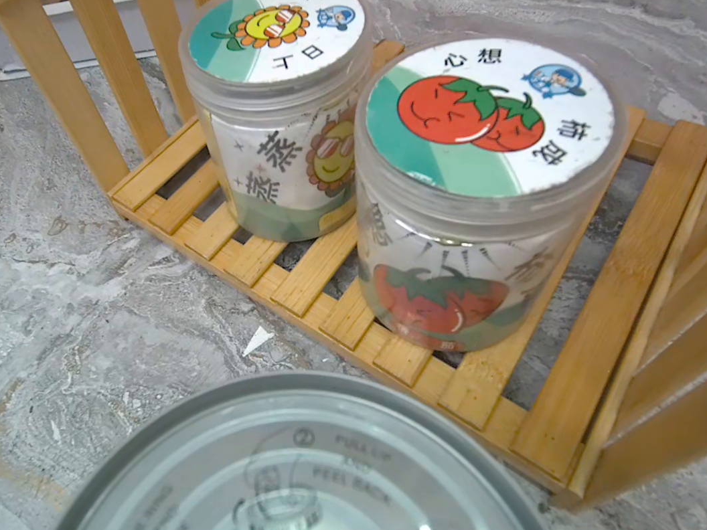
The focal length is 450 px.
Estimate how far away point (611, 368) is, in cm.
18.7
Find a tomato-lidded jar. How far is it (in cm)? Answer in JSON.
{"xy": [491, 126], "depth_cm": 14.3}
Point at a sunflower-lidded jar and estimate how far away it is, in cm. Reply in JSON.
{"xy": [276, 45], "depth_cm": 18.2}
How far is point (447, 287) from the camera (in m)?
0.17
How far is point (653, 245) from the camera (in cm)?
21.2
